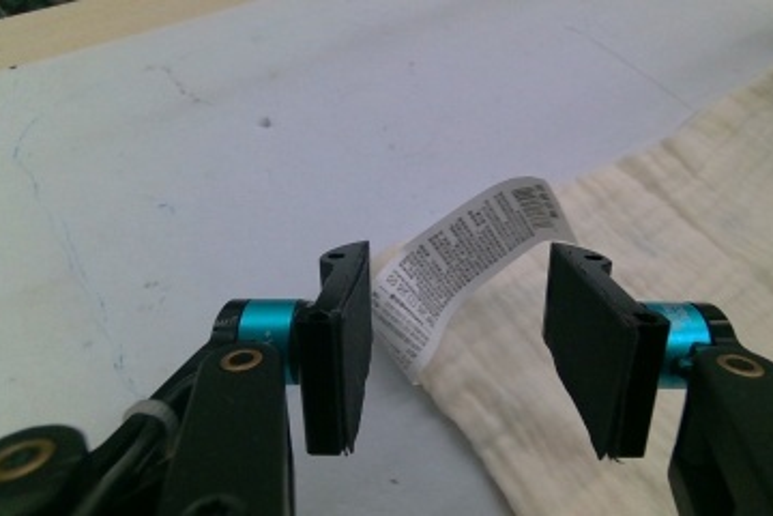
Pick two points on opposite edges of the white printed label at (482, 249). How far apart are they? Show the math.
Real span ≈ 7.3 cm
Edges: (384, 339), (550, 189)
Span in the image = sqrt((550 - 384)^2 + (339 - 189)^2) = 224 px
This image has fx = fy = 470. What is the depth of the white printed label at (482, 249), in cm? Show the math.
Depth = focal length * real span / span in the image = 470 * 7.3 / 224 = 15.3 cm
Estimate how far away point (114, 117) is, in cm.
20.7
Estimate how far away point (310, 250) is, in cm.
17.9
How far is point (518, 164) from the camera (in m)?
0.214
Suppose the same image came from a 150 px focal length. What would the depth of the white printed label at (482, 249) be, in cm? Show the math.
Depth = focal length * real span / span in the image = 150 * 7.3 / 224 = 4.9 cm
